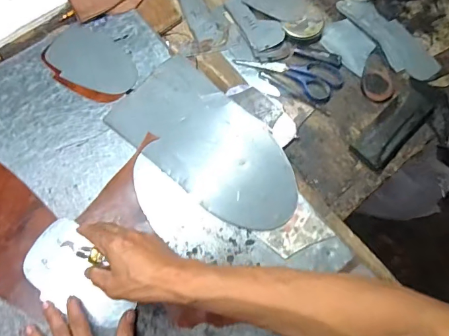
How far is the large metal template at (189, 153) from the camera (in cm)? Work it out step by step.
Edge pixels: (139, 84), (292, 216)
True span parallel to the image plane ~ 30.7 cm
Span in the image = sqrt((292 - 139)**2 + (216 - 84)**2) = 202 px
Focal length ~ 380 px
Distance = focal length * true span / span in the image = 380 * 30.7 / 202 = 57.8 cm
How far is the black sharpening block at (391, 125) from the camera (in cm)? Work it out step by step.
Edge pixels: (430, 86), (361, 161)
True span parallel to the image plane ~ 16.1 cm
Span in the image = sqrt((430 - 361)**2 + (161 - 86)**2) = 102 px
Distance = focal length * true span / span in the image = 380 * 16.1 / 102 = 60.0 cm
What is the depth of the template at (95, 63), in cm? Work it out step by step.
Edge pixels: (55, 37), (127, 92)
True span parallel to the image plane ~ 15.6 cm
Span in the image = sqrt((127 - 55)**2 + (92 - 37)**2) = 91 px
Distance = focal length * true span / span in the image = 380 * 15.6 / 91 = 65.1 cm
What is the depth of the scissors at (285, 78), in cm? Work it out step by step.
Edge pixels: (236, 64), (335, 67)
True span parallel to the image plane ~ 16.9 cm
Span in the image = sqrt((335 - 236)**2 + (67 - 64)**2) = 99 px
Distance = focal length * true span / span in the image = 380 * 16.9 / 99 = 64.9 cm
